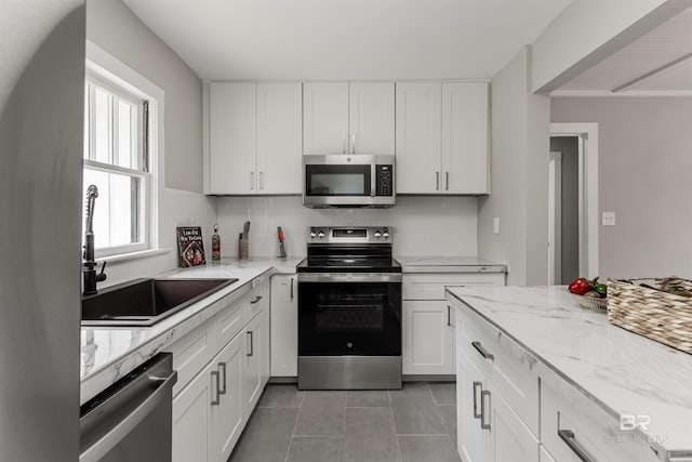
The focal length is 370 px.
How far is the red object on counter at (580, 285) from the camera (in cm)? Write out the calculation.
Opposite edges: (567, 287), (592, 287)
Actual size ≈ 9.4 cm
Apparent size = 592 - 567 = 25 px
Depth = focal length × actual size / apparent size = 370 × 9.4 / 25 = 139.1 cm
